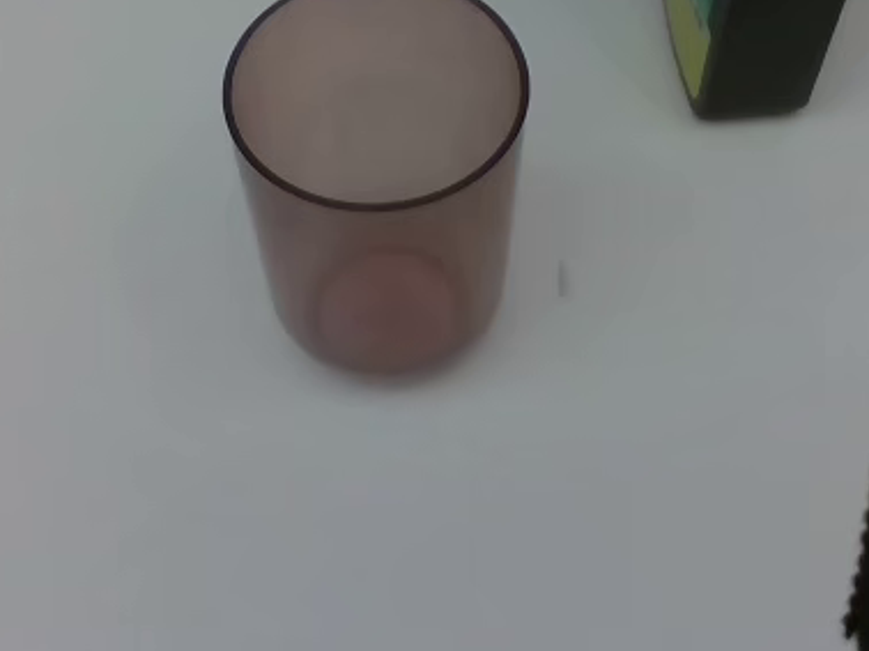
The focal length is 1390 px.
how far r the fingers from the mauve cup
A. 4.3 inches
B. 9.6 inches
C. 6.4 inches
D. 2.8 inches
Answer:
B
